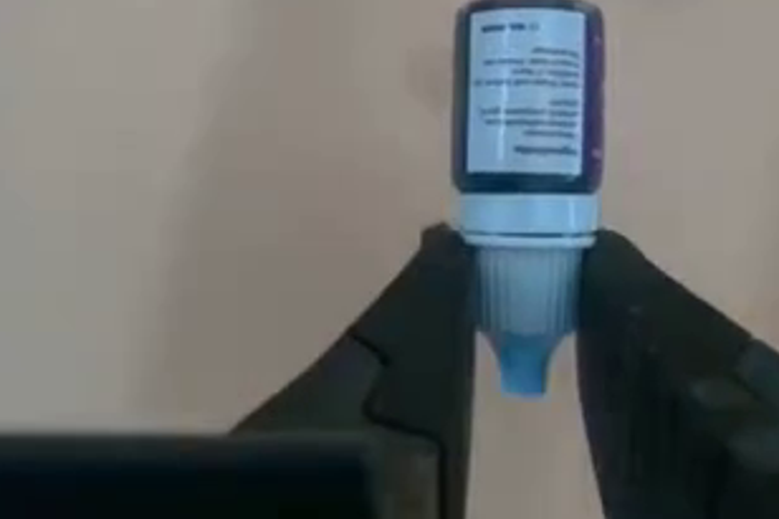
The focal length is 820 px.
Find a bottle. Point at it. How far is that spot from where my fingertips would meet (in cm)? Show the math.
Where the fingertips would meet: at (519, 279), depth ≈ 10.9 cm
Bottle: at (527, 51), depth ≈ 9.5 cm
Forward = object depth − fingertip depth = 9.5 − 10.9 = -1.4 cm
Right of the fingertips ≈ 0.0 cm
Down from the fingertips ≈ -2.9 cm
Distance = √(forward² + right² + down²) = √((-1.4)² + 0.0² + (-2.9)²) = 3.2 cm
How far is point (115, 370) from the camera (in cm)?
18.8
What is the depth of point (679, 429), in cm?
6.7
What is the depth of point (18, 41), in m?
0.195
